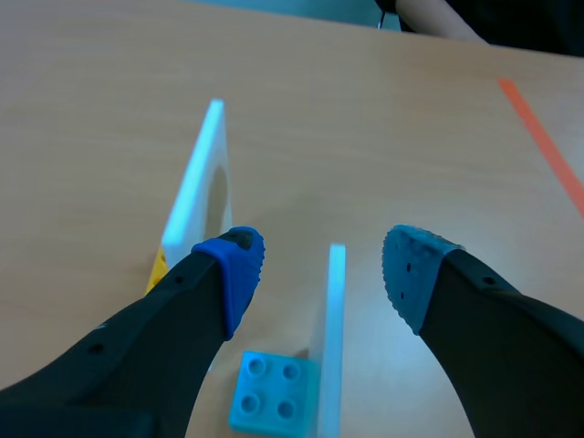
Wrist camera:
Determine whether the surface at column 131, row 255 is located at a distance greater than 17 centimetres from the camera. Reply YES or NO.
YES.
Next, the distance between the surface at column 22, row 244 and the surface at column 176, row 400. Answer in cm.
About 18.2 centimetres.
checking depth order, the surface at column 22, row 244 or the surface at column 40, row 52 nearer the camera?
The surface at column 22, row 244.
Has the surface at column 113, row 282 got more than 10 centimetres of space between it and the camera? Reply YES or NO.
YES.
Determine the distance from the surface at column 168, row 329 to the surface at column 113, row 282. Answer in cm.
About 14.0 centimetres.
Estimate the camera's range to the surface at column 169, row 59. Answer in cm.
About 35.5 centimetres.
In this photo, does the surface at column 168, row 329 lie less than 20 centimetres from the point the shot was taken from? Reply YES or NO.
YES.
